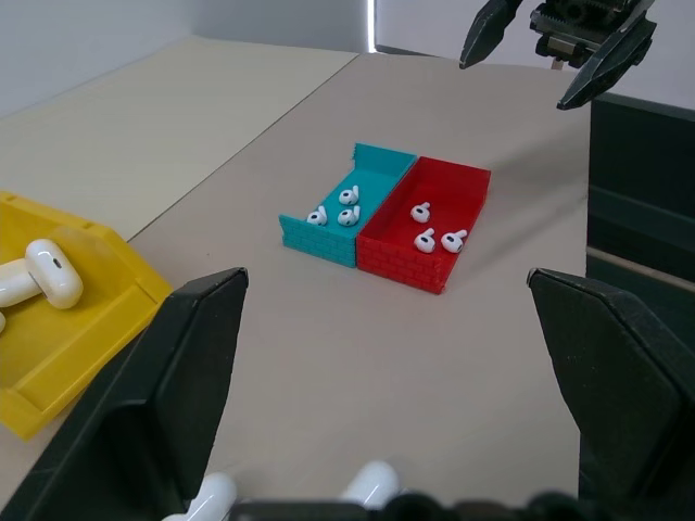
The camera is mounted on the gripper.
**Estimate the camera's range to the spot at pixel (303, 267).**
0.347 m

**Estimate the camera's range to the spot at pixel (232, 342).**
0.090 m

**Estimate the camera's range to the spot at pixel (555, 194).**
0.405 m

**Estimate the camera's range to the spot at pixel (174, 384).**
0.063 m

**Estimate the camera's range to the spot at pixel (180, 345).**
0.066 m

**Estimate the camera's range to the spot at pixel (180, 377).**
0.065 m

